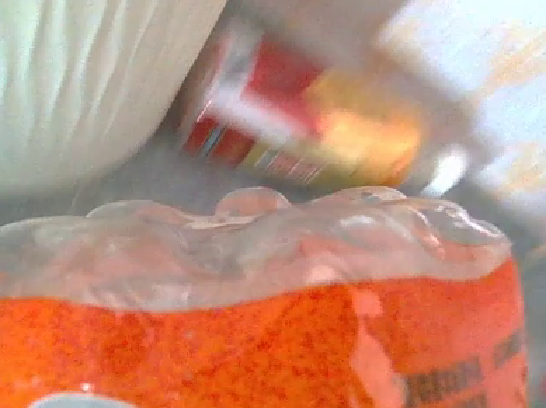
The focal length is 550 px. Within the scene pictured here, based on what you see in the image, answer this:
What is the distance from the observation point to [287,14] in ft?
1.43

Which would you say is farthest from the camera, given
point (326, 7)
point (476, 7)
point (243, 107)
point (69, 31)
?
point (326, 7)

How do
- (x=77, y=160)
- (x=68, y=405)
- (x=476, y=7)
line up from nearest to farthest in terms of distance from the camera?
(x=68, y=405) → (x=77, y=160) → (x=476, y=7)

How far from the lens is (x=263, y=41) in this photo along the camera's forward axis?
0.33 metres

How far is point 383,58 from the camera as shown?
0.42m

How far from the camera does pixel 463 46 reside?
388mm

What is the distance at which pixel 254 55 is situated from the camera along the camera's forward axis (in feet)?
1.04

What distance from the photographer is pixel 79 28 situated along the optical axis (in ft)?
0.61

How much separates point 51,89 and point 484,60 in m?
0.29

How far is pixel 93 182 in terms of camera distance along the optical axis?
0.32m

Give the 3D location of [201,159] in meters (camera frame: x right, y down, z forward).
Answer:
(-0.046, -0.028, 0.351)

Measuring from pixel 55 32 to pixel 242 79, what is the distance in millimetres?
138

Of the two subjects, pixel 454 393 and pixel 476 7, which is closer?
pixel 454 393

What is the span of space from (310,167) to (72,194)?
0.14 metres

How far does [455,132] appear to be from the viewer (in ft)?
1.43

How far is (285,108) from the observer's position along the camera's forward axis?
31.5 centimetres

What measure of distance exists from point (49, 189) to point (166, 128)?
8.5 centimetres

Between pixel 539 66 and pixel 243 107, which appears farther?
pixel 539 66

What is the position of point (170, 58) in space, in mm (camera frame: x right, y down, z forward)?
(-46, -65, 246)

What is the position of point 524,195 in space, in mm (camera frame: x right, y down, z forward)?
(196, -6, 440)

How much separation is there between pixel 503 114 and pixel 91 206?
0.29 m

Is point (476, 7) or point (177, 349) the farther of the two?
point (476, 7)

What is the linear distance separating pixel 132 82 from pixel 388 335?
20.7 cm
